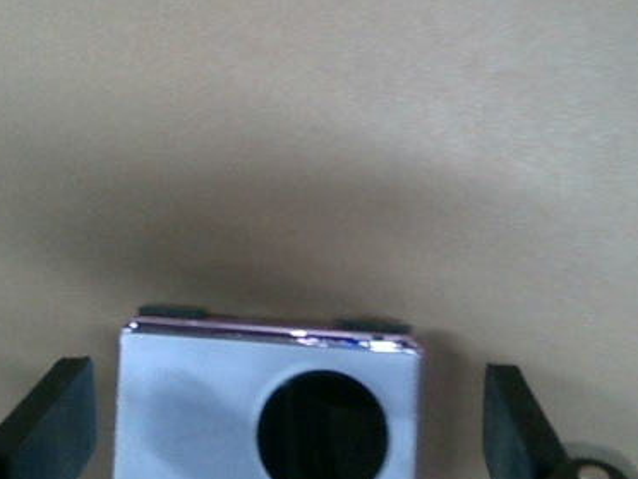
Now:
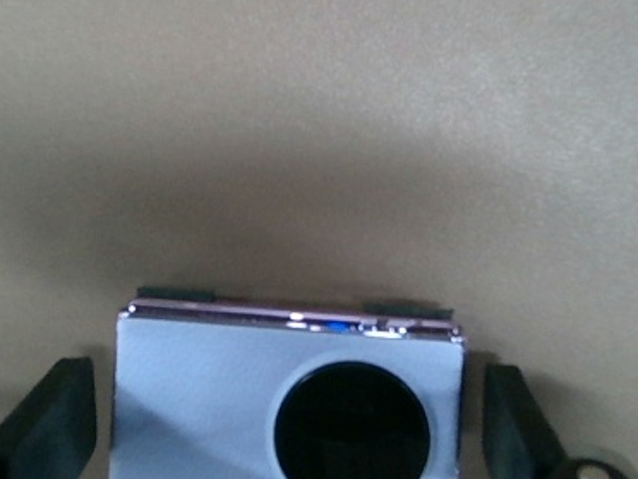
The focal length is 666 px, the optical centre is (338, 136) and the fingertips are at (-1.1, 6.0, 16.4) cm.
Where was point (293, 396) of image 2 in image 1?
[272, 401]
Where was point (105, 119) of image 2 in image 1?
[107, 134]
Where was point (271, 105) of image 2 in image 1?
[260, 121]
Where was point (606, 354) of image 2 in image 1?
[584, 356]
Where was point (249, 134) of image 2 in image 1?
[240, 149]
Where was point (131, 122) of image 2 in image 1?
[130, 137]
